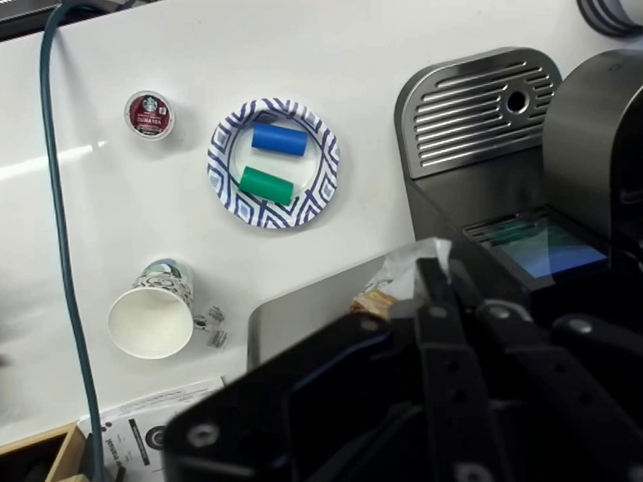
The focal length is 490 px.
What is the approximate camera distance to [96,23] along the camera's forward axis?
0.53m

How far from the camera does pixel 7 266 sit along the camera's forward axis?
61.3cm

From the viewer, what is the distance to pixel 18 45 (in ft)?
1.73

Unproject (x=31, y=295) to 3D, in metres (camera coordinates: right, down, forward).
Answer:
(-0.358, 0.068, 0.631)

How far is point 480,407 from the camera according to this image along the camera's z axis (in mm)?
84

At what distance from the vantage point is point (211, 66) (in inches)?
21.80

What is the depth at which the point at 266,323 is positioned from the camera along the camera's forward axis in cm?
61.9

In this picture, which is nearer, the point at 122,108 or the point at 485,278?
the point at 485,278

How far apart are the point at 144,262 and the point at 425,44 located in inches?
17.01

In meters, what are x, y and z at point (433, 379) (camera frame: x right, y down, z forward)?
(0.021, 0.026, 0.092)

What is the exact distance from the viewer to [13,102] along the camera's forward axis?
546mm

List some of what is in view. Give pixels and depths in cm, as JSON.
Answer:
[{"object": "pod", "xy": [150, 114], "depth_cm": 52.2}, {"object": "paper cup", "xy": [150, 321], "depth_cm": 59.6}, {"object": "packet", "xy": [403, 271], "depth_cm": 16.8}, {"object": "coffee machine", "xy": [485, 110], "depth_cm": 56.9}, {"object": "patterned bowl", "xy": [220, 141], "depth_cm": 55.2}]

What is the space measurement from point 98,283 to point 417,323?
1.948 ft

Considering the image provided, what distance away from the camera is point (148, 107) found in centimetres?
51.9

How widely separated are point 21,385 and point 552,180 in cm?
69.7

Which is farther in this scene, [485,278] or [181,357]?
[181,357]

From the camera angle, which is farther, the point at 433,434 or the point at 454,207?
the point at 454,207

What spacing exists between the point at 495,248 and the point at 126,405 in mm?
567
